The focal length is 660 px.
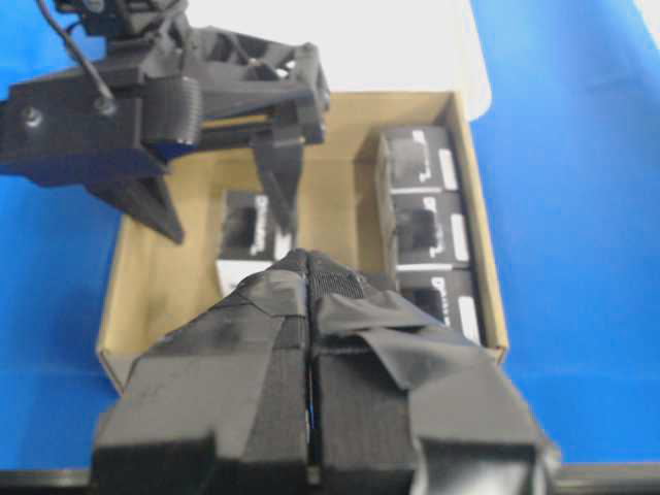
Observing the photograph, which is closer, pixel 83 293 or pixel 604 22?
pixel 83 293

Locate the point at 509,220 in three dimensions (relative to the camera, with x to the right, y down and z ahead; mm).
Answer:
(130, -16, 444)

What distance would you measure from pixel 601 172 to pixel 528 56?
12.9cm

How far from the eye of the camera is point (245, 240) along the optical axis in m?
0.376

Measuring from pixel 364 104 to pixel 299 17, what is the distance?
0.171 m

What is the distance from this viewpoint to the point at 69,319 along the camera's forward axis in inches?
15.43

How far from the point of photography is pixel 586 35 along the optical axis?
55.8cm

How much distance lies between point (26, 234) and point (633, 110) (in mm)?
453

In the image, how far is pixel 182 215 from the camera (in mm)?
438

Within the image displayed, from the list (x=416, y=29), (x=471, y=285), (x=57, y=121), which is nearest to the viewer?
(x=57, y=121)

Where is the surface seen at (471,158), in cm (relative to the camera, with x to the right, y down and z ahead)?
(9.4, -5.2, 40.0)

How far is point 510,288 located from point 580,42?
26.1 centimetres

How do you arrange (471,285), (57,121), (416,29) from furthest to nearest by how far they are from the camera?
(416,29) > (471,285) > (57,121)

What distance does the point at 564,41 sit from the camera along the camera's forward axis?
0.552 m

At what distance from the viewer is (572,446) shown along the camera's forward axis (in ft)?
1.170

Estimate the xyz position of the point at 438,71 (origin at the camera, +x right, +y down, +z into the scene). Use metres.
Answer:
(0.096, -0.137, 0.525)

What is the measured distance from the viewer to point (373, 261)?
42.1cm

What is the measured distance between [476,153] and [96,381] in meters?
0.301

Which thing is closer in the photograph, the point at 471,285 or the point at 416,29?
the point at 471,285

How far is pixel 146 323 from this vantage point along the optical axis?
39.0 cm

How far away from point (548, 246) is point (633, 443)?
0.133 meters

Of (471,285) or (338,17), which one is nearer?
(471,285)

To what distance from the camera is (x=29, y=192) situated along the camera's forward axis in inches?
17.56
